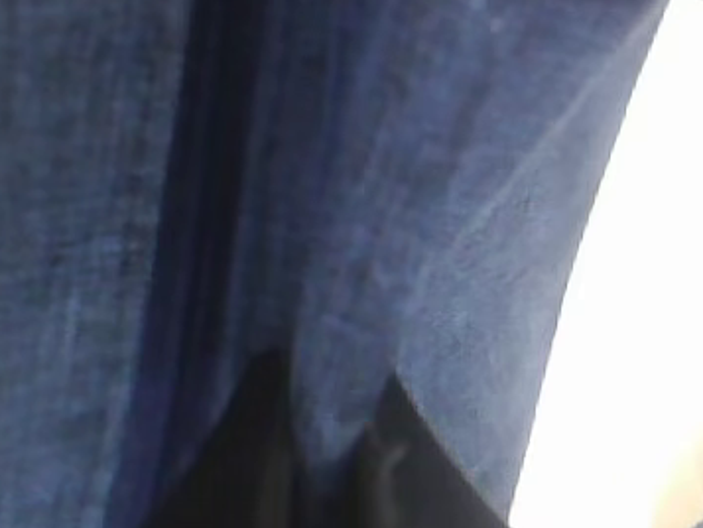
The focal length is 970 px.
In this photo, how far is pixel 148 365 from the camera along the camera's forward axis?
0.118m

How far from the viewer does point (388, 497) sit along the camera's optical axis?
87 mm

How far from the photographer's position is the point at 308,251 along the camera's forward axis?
101 mm

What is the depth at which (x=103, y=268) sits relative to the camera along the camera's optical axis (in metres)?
0.109

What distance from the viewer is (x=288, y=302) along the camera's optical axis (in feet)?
0.340

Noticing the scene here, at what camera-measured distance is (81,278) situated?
108 millimetres

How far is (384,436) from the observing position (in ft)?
0.320

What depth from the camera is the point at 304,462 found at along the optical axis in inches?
3.67

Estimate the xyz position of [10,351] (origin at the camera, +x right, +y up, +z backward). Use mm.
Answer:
(-38, -10, -107)

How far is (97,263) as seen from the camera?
0.108 m
